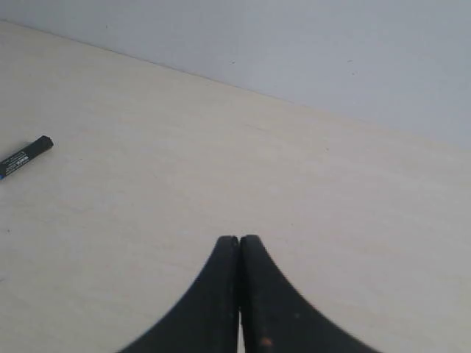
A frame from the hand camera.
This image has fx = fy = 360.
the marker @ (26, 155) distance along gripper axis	255 mm
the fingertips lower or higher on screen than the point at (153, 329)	higher
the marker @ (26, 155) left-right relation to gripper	left
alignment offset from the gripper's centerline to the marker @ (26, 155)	left by 211 mm, then down by 51 mm
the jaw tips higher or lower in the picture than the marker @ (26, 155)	lower
